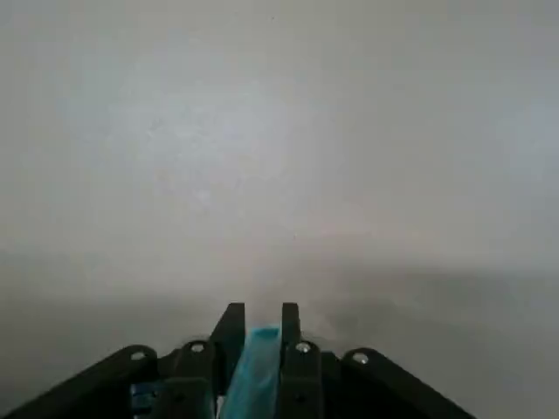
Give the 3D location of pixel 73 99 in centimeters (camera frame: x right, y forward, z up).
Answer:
(-16.6, 26.9, 9.3)

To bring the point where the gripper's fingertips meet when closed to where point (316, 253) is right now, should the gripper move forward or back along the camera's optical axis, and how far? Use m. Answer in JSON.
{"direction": "forward", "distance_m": 0.098}

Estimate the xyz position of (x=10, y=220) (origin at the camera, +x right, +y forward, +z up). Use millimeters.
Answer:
(-223, 278, -5)

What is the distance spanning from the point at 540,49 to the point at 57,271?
40.1 cm

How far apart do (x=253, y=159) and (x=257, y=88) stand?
53 millimetres

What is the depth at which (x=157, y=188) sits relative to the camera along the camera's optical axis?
0.27m

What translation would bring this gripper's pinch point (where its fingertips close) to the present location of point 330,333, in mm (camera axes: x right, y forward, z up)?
(46, 99, -39)

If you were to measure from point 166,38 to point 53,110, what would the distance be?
0.11m

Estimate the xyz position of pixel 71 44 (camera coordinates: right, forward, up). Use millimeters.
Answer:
(-168, 268, 136)

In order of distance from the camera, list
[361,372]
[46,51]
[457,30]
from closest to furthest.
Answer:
[361,372] < [457,30] < [46,51]

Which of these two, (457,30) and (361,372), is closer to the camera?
(361,372)

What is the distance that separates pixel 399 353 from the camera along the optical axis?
0.25 metres

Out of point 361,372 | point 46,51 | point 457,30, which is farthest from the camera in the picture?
point 46,51

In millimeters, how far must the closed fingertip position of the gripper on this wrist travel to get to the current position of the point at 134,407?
67

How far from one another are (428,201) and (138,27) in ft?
0.85

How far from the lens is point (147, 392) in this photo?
9.9 cm

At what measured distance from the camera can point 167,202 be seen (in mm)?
264

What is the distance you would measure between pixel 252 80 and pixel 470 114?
0.525 ft

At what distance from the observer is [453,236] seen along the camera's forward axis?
24.4 cm

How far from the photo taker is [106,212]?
0.884 feet

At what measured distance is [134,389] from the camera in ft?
0.32

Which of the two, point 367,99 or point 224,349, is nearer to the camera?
point 224,349

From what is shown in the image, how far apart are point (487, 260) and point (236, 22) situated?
0.841ft

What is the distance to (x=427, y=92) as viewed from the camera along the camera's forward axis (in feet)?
0.80

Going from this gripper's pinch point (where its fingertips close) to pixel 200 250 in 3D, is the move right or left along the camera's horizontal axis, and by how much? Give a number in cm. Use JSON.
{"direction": "left", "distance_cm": 5.4}

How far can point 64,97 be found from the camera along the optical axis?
0.27 m

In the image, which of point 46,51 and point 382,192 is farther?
point 46,51
